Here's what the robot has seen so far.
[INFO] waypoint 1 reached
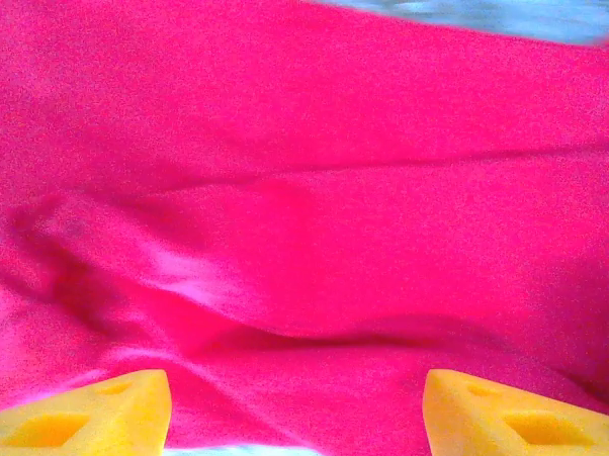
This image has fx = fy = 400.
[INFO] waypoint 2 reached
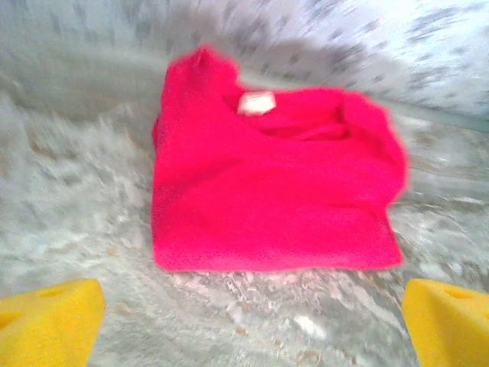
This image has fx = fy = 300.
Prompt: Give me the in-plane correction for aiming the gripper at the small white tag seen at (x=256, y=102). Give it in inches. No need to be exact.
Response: 0 right / 1 up

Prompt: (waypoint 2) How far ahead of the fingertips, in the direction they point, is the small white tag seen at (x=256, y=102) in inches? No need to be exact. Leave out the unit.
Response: 8

